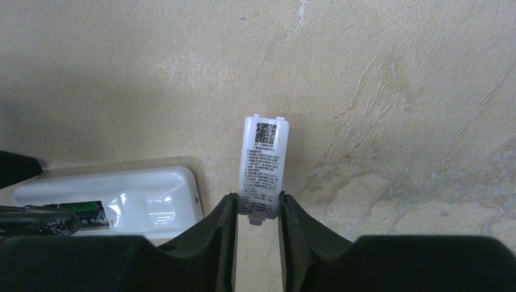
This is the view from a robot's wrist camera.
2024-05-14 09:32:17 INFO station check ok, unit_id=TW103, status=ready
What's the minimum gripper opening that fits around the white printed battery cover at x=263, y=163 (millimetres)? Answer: 23mm
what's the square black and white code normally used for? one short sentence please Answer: it's scanned to read information stored in it.
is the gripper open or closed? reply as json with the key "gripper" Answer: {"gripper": "closed"}
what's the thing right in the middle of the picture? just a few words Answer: a small white cover with printed text
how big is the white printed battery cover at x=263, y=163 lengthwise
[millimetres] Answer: 60mm
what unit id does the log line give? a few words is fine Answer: TW103
